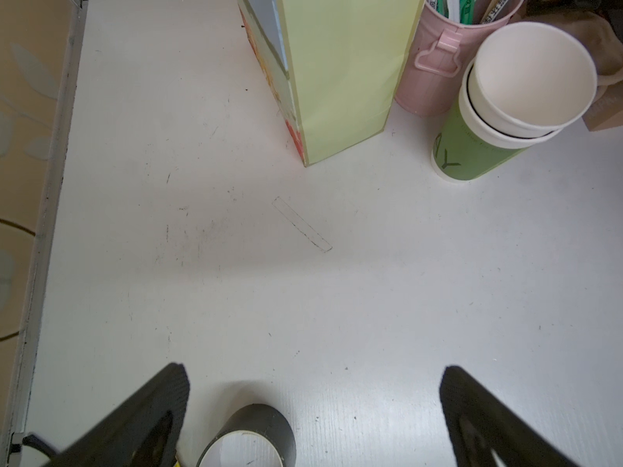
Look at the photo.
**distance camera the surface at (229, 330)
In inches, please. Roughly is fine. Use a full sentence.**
The estimated depth of the surface at (229, 330) from the camera is 12 inches.

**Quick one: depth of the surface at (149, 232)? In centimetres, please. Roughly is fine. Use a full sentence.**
The estimated depth of the surface at (149, 232) from the camera is 32 centimetres.

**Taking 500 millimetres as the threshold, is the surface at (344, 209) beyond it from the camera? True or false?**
false

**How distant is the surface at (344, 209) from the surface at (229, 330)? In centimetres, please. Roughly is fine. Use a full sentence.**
The surface at (229, 330) and the surface at (344, 209) are 19 centimetres apart.

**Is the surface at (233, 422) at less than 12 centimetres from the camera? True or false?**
false

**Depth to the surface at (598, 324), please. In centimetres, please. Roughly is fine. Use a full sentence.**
The surface at (598, 324) appears at a camera distance of 27 centimetres.

